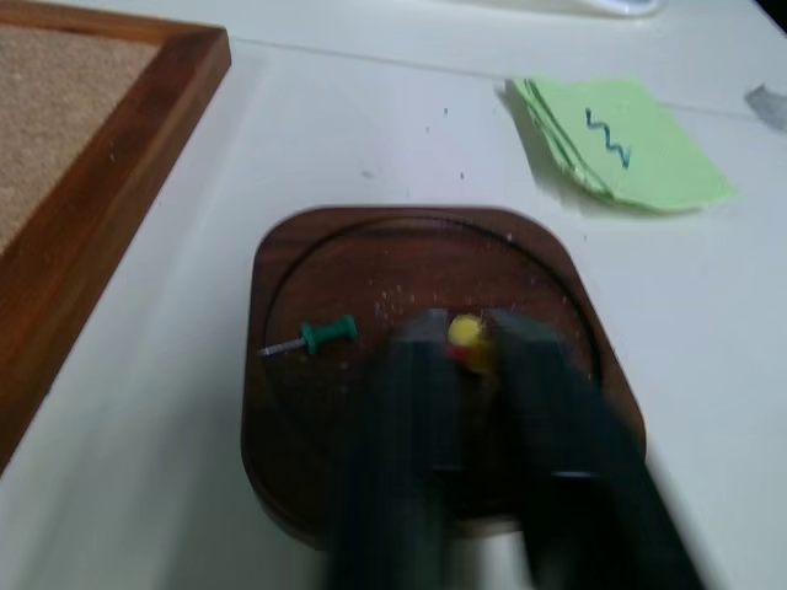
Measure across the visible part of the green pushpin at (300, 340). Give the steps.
True size: about 2.1 cm
Edge pixels: (266, 347), (355, 330)
Size in the image = sqrt((355 - 266)^2 + (347 - 330)^2) = 91 px
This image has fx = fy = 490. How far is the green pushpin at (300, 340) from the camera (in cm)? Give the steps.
Depth = focal length * true size / size in the image = 490 * 2.1 / 91 = 11.3 cm
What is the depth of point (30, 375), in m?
0.103
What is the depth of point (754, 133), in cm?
23.0
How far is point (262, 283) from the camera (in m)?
0.125
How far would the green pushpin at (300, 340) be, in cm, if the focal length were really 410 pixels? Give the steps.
Depth = focal length * true size / size in the image = 410 * 2.1 / 91 = 9.5 cm
